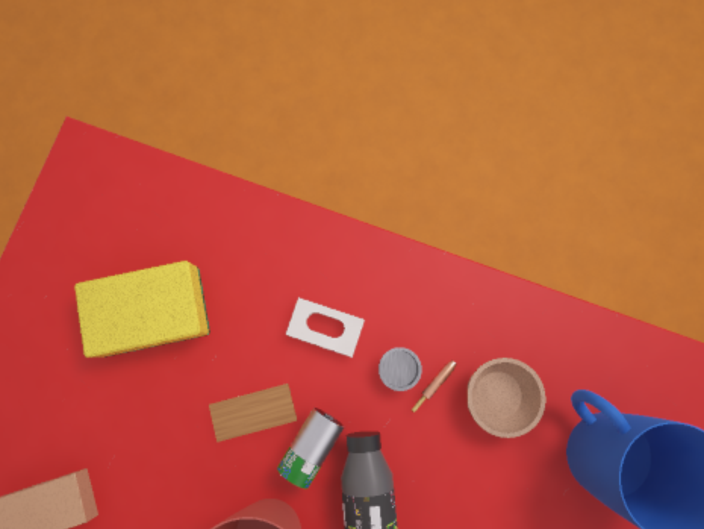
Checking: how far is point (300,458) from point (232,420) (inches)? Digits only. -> 3
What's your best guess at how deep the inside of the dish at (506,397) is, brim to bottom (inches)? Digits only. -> 1
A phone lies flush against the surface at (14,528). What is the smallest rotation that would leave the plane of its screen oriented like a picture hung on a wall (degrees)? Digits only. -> 90
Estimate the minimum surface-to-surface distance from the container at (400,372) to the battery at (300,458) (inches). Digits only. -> 2
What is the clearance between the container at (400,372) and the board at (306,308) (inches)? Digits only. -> 1
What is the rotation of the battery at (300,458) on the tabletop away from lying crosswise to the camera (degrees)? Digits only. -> 59
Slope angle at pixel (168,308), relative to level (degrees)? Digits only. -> 0
